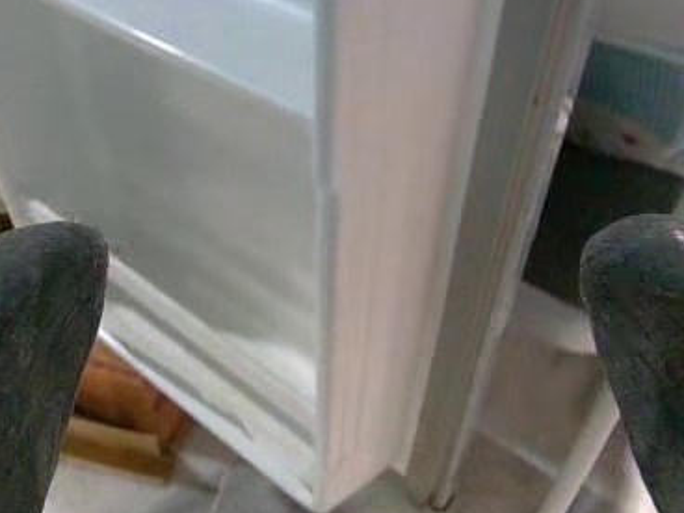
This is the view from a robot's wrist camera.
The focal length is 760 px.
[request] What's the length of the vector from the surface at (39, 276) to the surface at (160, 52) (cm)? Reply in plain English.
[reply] distance from the surface at (39, 276) to the surface at (160, 52) is roughly 30.9cm
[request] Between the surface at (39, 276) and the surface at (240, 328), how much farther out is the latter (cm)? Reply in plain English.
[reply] The camera's distance to the surface at (240, 328) is greater than its distance to the surface at (39, 276) by 52.7cm.
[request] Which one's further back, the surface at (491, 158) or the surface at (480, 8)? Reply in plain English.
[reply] Of the two, the surface at (491, 158) and the surface at (480, 8), the farther is the surface at (491, 158).
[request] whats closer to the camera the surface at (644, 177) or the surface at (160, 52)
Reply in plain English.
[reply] In the comparison between the surface at (644, 177) and the surface at (160, 52), the closer to the camera is the surface at (160, 52).
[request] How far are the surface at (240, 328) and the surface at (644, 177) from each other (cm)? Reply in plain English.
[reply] Taking depth into account, the surface at (240, 328) and the surface at (644, 177) are 34.7cm apart.
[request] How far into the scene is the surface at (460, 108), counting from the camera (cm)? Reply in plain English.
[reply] The z-distance from the camera to the surface at (460, 108) is 31.0cm.
